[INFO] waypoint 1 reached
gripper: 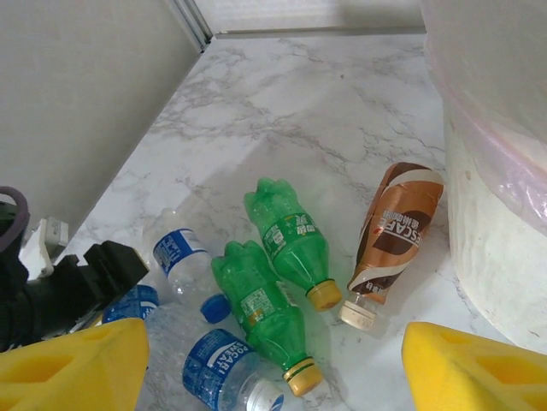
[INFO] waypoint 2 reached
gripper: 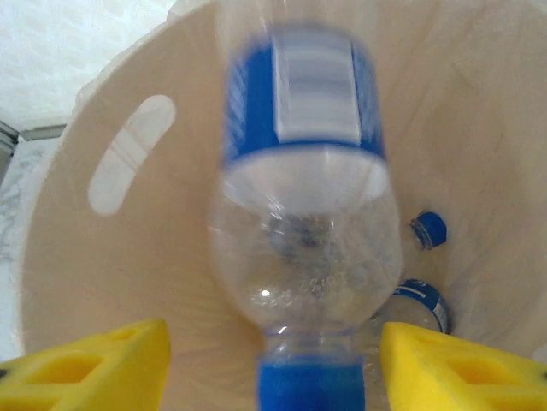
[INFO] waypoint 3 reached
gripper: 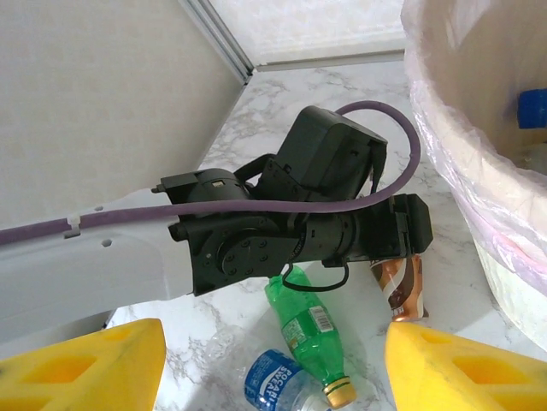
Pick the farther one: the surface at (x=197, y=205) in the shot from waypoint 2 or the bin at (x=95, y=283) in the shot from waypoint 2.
the surface at (x=197, y=205) in the shot from waypoint 2
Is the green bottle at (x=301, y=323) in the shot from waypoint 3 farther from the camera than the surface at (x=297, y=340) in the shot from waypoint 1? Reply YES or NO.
YES
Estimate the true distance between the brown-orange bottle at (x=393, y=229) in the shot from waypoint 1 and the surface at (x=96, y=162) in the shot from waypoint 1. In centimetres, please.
57.0 cm
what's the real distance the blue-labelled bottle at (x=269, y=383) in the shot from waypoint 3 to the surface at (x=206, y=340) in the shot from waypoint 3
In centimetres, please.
17.1 cm
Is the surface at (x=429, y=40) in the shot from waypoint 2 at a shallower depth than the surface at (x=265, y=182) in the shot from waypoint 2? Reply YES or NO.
NO
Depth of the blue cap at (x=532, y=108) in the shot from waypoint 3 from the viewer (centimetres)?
25.7 cm
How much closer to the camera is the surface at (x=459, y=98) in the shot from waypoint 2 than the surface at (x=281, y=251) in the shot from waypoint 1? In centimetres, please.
13.9 cm
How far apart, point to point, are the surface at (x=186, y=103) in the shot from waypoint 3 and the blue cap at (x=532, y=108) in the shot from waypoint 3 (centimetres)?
65.1 cm
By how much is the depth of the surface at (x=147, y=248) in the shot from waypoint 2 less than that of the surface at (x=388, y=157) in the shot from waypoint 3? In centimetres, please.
24.6 cm
